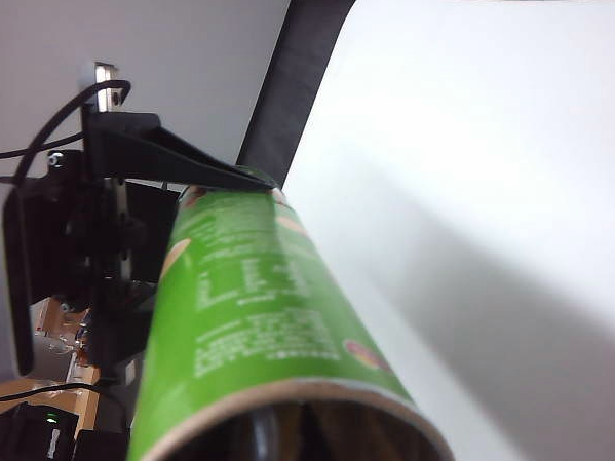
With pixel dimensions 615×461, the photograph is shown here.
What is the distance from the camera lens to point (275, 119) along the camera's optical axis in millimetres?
2452

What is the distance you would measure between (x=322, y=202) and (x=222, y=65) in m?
2.090

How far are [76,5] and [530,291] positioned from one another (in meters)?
2.257

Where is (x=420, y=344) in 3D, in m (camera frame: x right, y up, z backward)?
(0.067, -0.067, -0.276)

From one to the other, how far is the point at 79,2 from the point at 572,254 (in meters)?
2.267

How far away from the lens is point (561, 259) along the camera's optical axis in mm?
206

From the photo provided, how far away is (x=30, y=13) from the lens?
1.894 m

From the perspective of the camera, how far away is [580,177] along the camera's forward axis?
0.207 metres

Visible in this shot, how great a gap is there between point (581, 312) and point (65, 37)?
2.282 metres

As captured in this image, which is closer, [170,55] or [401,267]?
[401,267]

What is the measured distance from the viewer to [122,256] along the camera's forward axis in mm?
224

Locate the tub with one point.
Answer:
(245,322)

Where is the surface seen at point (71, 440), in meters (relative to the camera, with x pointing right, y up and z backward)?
(-0.267, -0.238, -0.534)

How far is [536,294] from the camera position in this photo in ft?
0.702

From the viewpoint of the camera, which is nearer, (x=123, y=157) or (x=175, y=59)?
(x=123, y=157)

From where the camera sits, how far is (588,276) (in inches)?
7.59

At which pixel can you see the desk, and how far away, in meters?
(470, 137), 0.279 meters

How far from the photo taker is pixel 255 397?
8.1 centimetres

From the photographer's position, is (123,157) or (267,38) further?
(267,38)
